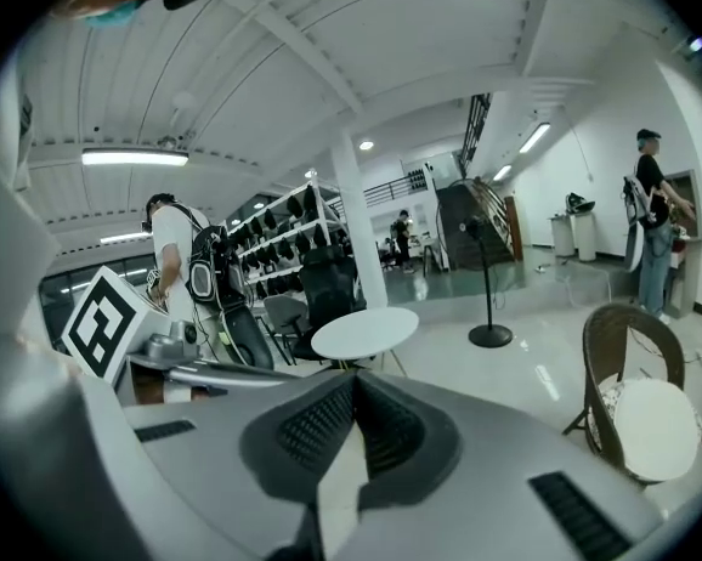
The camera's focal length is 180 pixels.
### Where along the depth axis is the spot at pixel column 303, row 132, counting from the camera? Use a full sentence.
The depth at the spot at pixel column 303, row 132 is 6.8 ft.

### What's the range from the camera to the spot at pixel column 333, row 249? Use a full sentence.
The range from the camera to the spot at pixel column 333, row 249 is 5.2 ft.

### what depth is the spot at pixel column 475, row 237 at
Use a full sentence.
The spot at pixel column 475, row 237 has a depth from the camera of 4.2 ft.

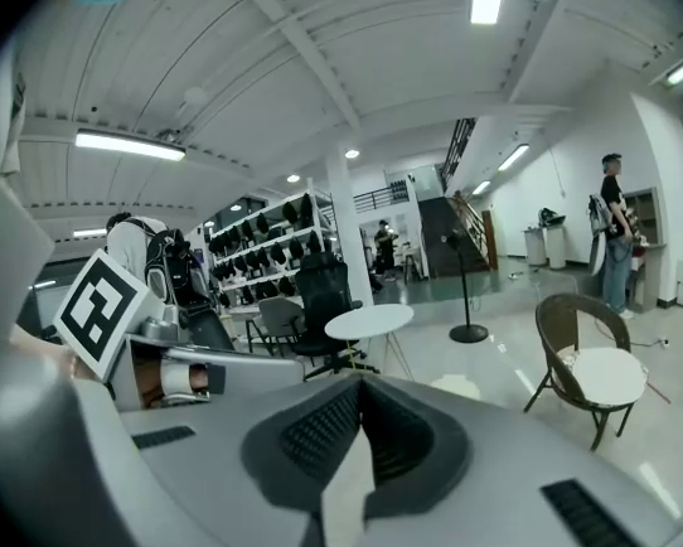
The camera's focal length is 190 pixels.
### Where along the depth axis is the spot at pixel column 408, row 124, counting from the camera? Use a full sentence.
The depth at the spot at pixel column 408, row 124 is 6.5 ft.

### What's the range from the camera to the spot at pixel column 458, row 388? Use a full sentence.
The range from the camera to the spot at pixel column 458, row 388 is 2.0 ft.

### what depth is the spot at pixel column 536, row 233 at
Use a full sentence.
The spot at pixel column 536, row 233 has a depth from the camera of 8.0 ft.

